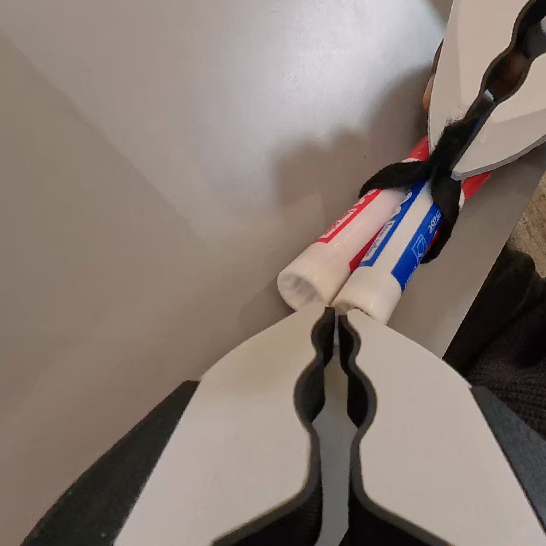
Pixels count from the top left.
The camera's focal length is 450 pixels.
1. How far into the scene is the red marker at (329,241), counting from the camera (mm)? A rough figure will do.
Somewhere near 153 mm.
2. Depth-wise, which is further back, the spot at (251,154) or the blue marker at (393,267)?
Looks like the spot at (251,154).
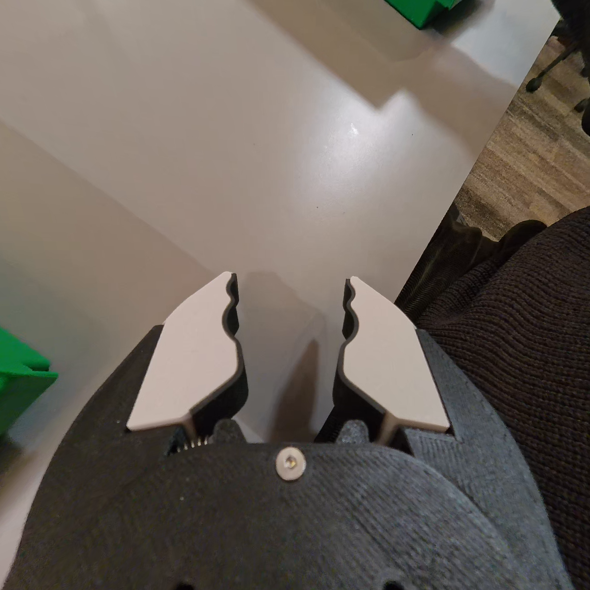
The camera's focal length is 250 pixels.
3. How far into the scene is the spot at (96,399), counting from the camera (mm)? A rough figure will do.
Somewhere near 66 mm.
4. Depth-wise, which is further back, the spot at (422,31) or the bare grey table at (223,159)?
Looks like the spot at (422,31).
